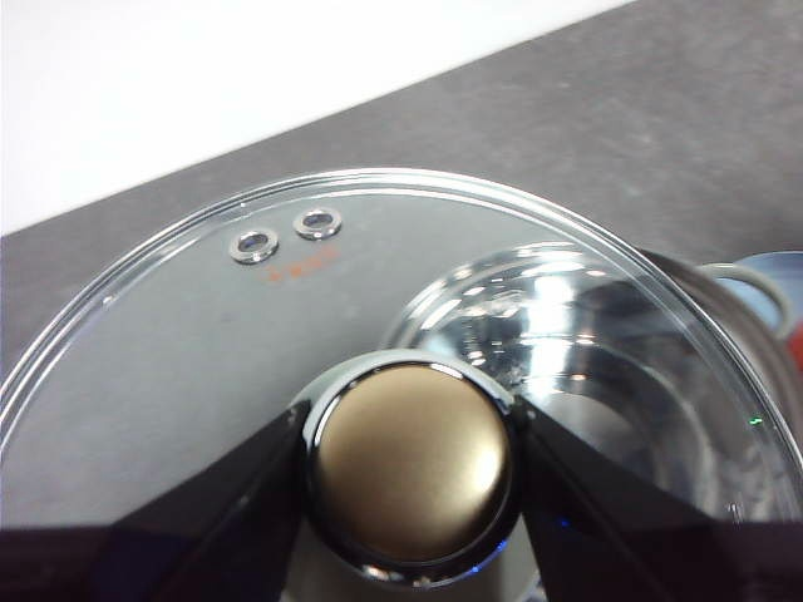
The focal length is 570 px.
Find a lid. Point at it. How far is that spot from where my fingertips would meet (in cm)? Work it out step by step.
Where the fingertips would meet: at (410, 416), depth ≈ 13.3 cm
Lid: at (141, 427), depth ≈ 18.7 cm
Ahead = object depth - fingertip depth = 18.7 - 13.3 = 5.4 cm
Right of the fingertips ≈ -8.8 cm
Down from the fingertips ≈ 1.4 cm
Total distance = sqrt(ahead^2 + right^2 + down^2) = sqrt(5.4^2 + (-8.8)^2 + 1.4^2) = 10.4 cm
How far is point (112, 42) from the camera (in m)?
0.61
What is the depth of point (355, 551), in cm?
10.0
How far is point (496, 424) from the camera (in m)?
0.11
